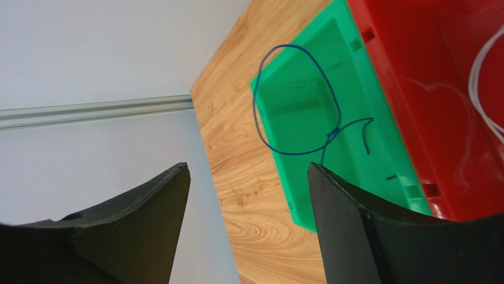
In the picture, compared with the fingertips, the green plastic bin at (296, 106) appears higher.
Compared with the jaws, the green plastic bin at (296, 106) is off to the right.
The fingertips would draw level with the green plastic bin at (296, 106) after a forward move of 4.2 in.
